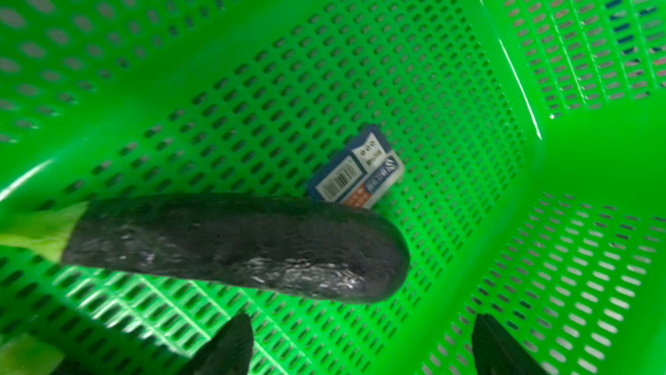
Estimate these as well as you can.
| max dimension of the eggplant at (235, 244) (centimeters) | 15.1 |
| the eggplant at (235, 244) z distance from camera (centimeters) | 11.4 |
